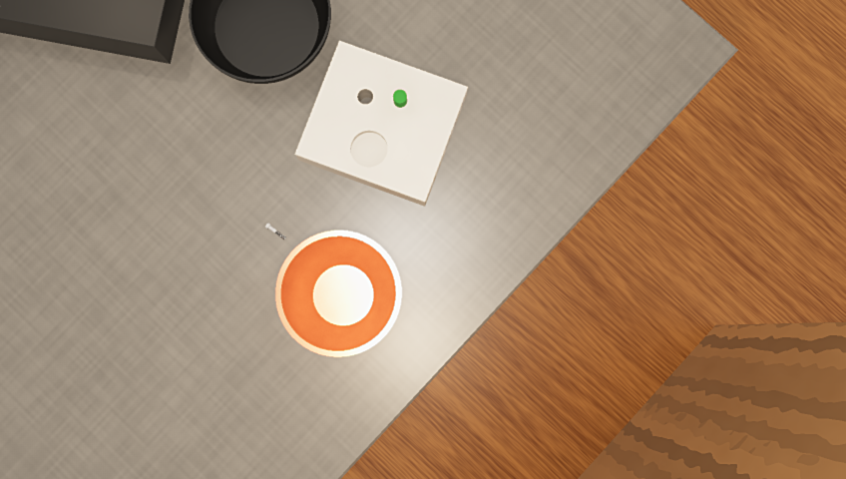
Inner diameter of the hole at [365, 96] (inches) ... 0.5 inches
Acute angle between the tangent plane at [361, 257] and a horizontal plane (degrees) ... 62 deg
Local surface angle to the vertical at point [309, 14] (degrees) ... 90 deg
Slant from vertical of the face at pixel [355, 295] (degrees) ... 90 deg
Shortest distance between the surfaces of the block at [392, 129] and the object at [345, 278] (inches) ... 1.8 inches
